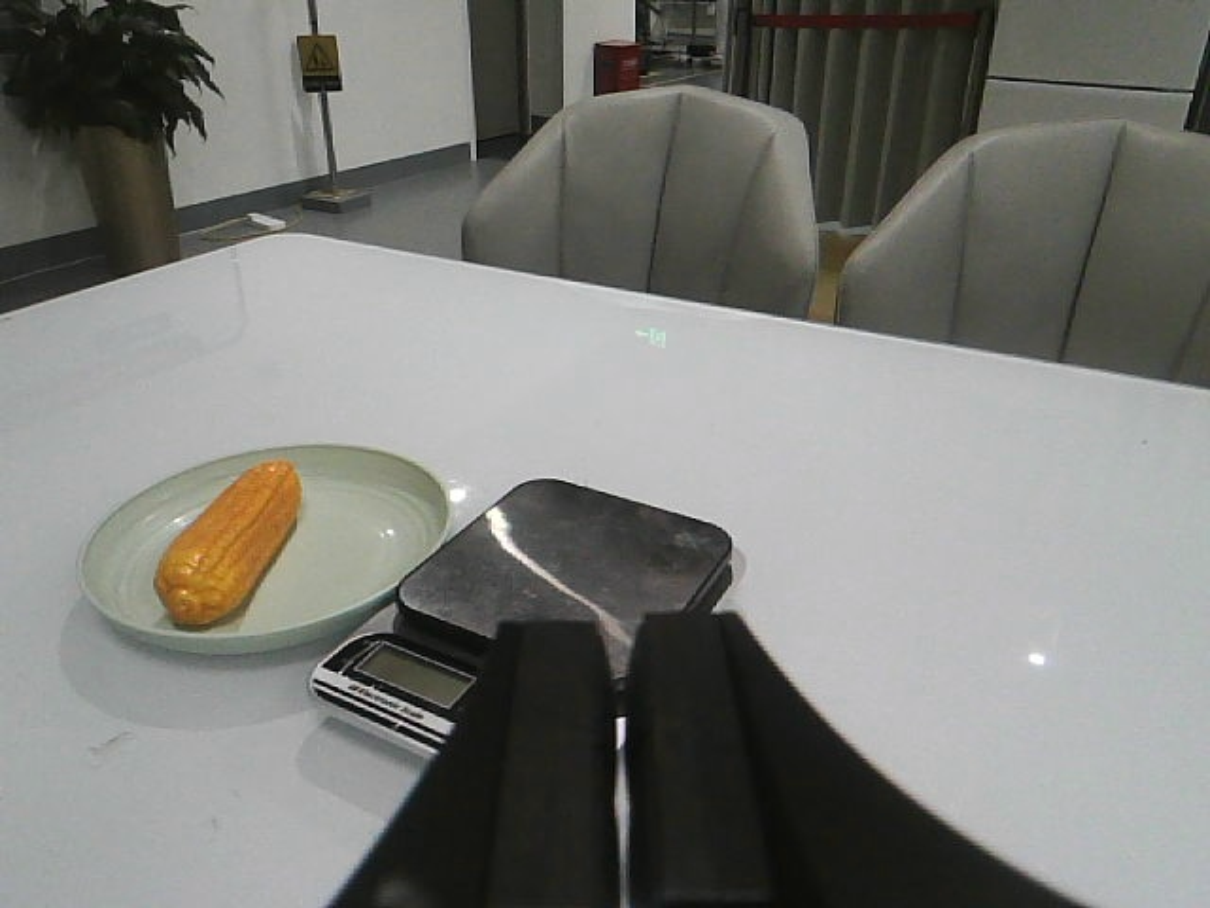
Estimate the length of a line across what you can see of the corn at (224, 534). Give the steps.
True span: about 4.8 cm
Opposite edges: (202, 512), (264, 573)
Span in pixels = sqrt((264 - 202)^2 + (573 - 512)^2) = 87 px
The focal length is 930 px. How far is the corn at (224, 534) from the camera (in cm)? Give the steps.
Depth = focal length * true span / span in pixels = 930 * 4.8 / 87 = 51.3 cm
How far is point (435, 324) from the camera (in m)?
0.904
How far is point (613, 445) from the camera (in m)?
0.680
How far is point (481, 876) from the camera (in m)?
0.070
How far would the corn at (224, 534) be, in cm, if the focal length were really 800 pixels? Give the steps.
Depth = focal length * true span / span in pixels = 800 * 4.8 / 87 = 44.1 cm
